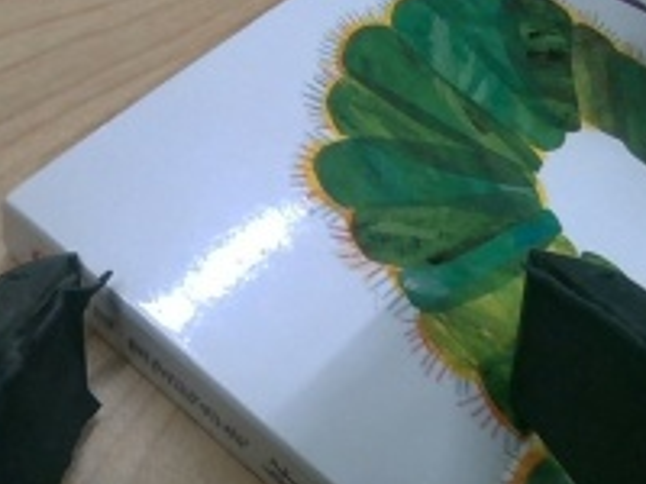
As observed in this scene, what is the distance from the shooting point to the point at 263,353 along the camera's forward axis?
0.087 m

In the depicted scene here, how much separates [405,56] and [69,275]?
7.9 centimetres

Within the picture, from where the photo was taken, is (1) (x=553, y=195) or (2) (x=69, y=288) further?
(1) (x=553, y=195)

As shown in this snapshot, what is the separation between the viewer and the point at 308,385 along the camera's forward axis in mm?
87

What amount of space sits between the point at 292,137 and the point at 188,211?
22 millimetres

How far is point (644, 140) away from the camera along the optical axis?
146 mm

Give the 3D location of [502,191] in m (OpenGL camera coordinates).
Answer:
(0.028, 0.008, -0.118)

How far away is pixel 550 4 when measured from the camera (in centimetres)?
16.9

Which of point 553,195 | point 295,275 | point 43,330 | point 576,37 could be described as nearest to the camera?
point 43,330

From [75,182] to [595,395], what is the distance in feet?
0.223

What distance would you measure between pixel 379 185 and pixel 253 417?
1.65 inches

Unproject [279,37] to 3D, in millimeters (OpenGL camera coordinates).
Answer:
(-8, 36, -124)

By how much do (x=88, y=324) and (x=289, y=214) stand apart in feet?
0.107

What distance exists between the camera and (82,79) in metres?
0.133

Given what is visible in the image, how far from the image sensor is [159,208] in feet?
0.304

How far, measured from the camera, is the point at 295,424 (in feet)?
0.274

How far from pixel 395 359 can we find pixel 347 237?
0.061ft

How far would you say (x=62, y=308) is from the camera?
7.6 centimetres

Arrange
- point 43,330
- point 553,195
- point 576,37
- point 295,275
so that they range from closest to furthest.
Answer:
1. point 43,330
2. point 295,275
3. point 553,195
4. point 576,37

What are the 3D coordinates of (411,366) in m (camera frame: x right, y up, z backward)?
(0.011, -0.016, -0.092)

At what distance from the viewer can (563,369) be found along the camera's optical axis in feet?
0.275

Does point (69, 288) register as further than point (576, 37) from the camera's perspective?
No
